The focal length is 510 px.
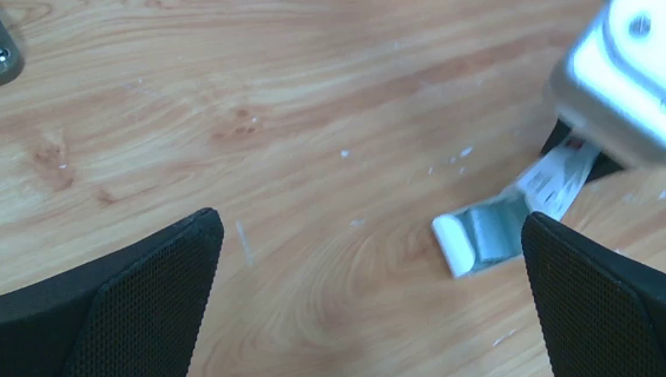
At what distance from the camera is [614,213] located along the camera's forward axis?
0.28m

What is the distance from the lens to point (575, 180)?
25.8 centimetres

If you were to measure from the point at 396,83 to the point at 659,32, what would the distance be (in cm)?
18.7

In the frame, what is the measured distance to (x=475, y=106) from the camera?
0.30 metres

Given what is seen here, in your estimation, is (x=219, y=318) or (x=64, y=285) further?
(x=219, y=318)

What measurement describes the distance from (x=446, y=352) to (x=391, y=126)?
0.12 metres

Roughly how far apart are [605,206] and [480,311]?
0.10 metres

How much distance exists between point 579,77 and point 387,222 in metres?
0.14

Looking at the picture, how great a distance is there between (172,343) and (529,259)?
0.308 feet

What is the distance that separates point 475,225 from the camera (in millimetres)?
242

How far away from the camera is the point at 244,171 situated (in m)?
0.26

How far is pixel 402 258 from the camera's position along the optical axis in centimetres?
24.9

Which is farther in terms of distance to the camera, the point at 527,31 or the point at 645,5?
the point at 527,31

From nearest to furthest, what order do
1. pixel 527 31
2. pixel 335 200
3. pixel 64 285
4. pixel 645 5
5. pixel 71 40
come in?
pixel 64 285 < pixel 645 5 < pixel 335 200 < pixel 71 40 < pixel 527 31

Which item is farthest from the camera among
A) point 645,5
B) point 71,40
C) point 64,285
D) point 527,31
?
point 527,31

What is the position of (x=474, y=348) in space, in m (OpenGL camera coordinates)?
(0.065, -0.073, -0.233)

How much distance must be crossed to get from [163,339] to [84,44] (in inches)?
8.74

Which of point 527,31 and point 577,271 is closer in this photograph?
point 577,271

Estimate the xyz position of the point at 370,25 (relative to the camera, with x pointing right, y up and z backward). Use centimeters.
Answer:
(2.5, 10.4, -31.9)

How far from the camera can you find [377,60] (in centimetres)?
30.6

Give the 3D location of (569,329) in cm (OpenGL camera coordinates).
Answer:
(5.3, -3.1, -11.1)

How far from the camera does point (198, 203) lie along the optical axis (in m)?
0.25

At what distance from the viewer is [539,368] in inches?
9.17
